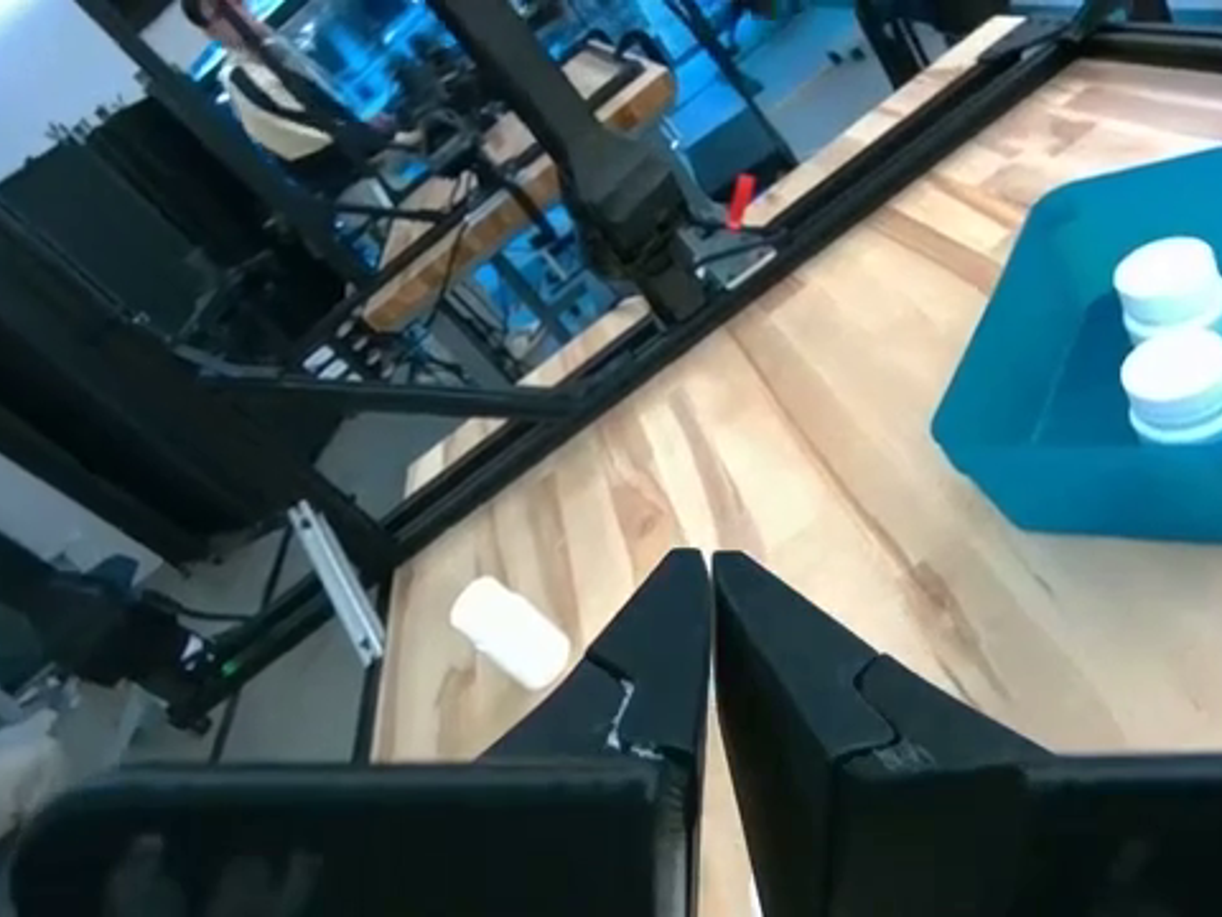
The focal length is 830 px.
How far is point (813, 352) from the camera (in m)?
0.596
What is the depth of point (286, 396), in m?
0.672
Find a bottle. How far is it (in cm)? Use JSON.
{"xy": [1190, 393], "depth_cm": 29.3}
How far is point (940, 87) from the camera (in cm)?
74.6
